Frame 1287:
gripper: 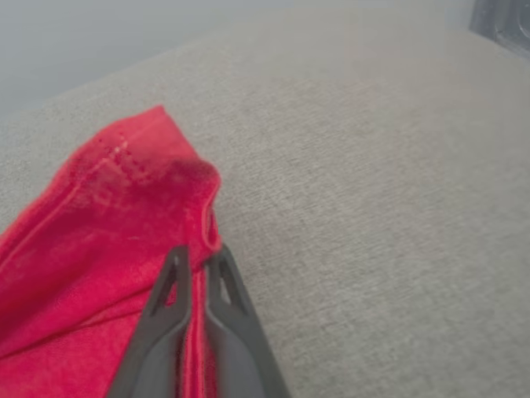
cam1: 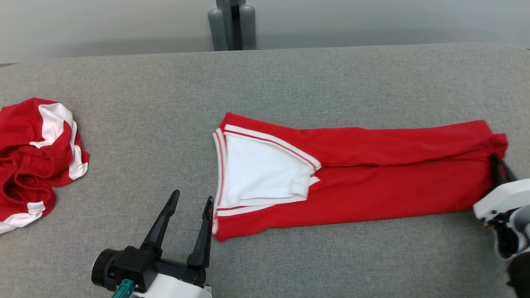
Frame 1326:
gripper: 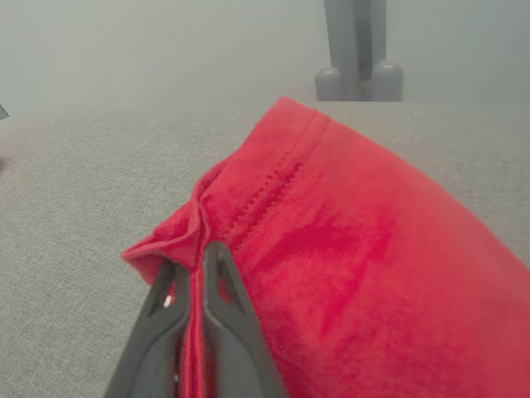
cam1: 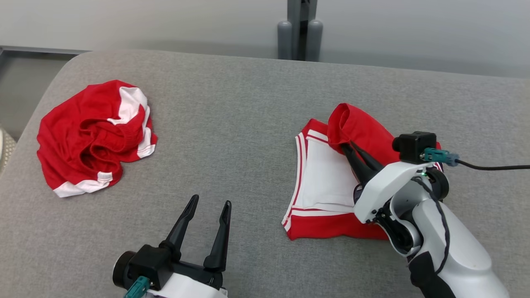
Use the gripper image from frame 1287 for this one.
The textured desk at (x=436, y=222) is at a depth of 15.1 centimeters.
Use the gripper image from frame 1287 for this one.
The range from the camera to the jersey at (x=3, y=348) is 11.6 centimeters.
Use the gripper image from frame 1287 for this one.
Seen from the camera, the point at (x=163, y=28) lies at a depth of 52.5 centimeters.
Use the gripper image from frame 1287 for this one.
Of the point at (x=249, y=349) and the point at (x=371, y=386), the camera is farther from the point at (x=371, y=386).
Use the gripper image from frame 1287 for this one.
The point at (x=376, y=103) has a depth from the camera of 20.4 centimeters.
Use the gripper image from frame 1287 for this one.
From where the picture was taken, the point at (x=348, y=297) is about 13.2 centimeters away.
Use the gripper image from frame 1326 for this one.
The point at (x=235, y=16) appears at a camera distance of 56.9 centimeters.
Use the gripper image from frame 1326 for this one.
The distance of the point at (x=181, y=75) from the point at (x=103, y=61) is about 17.4 centimeters.
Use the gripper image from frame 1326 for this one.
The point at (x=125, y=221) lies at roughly 24.1 centimeters from the camera.
